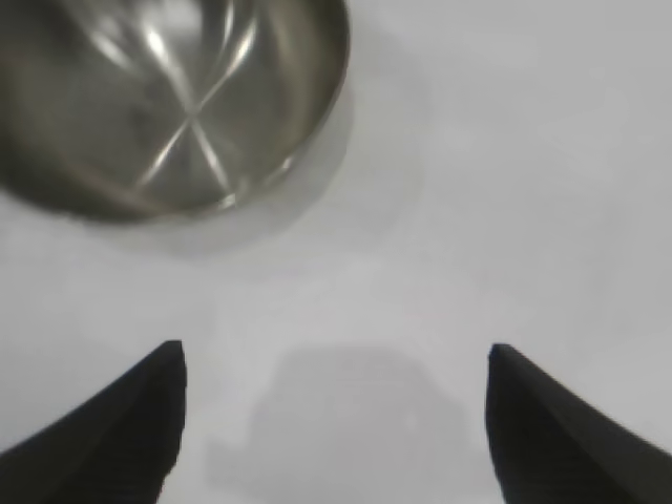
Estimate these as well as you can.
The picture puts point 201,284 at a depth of 35 centimeters.
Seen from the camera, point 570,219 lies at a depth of 35 centimeters.
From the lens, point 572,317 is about 33 centimeters away.
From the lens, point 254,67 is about 38 centimeters away.
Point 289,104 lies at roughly 37 centimeters from the camera.
